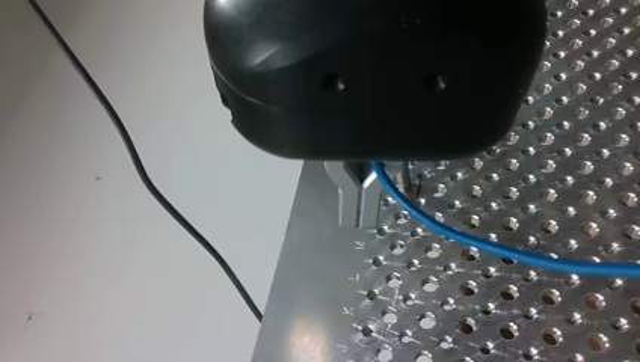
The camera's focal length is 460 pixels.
So how far away from us is pixel 574,183 in this picture? Somewhere near 263 mm.
Pixel 65,151 is how far from the camera? It's about 1205 mm away.
I want the one farther from the camera, pixel 515,148 or pixel 411,334. I'd go with pixel 515,148.
So how far away from us is pixel 8,242 in this picture? That's 1105 mm.
How far do you reckon pixel 411,334 is from pixel 515,148? 131 mm
Determine whether pixel 613,338 is positioned at a distance of less than 100 mm from the camera. No.
